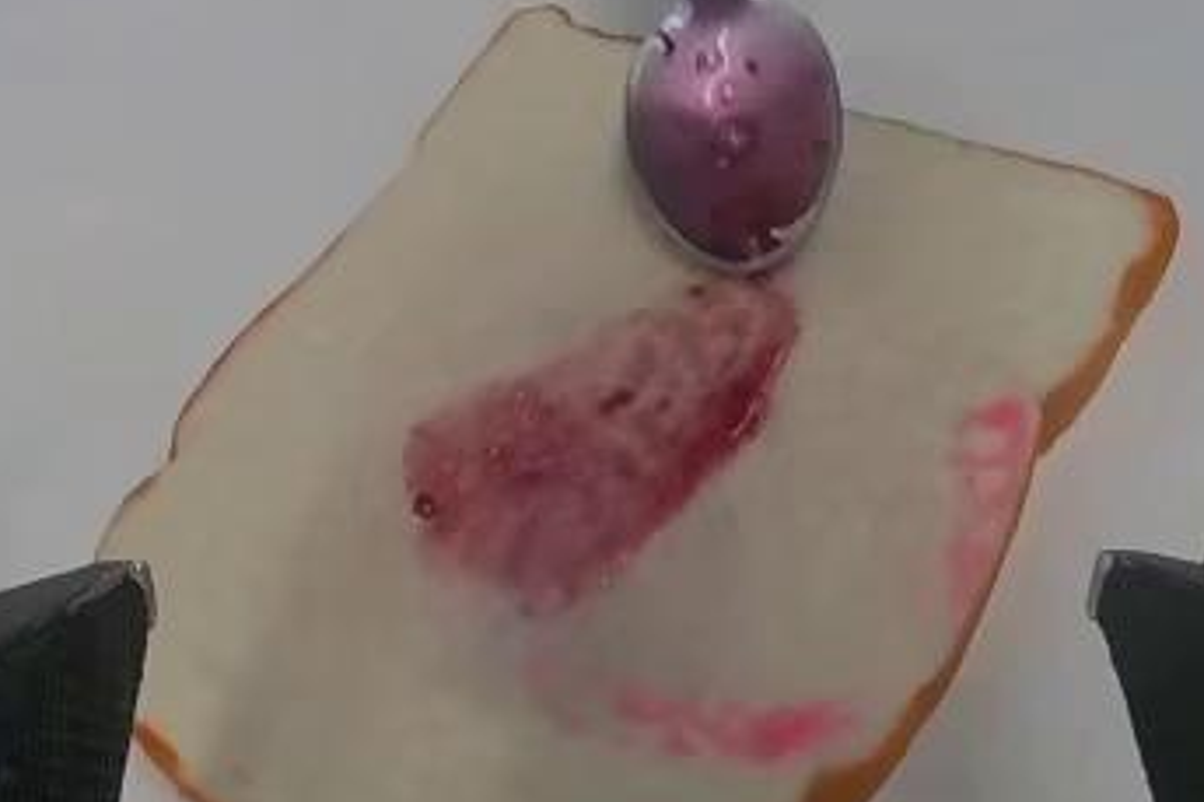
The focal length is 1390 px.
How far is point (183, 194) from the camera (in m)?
0.225
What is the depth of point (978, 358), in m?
0.173
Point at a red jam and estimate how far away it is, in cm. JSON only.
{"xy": [603, 439], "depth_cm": 17.3}
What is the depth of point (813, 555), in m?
0.160
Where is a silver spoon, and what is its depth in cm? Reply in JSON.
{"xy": [726, 131], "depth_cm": 17.9}
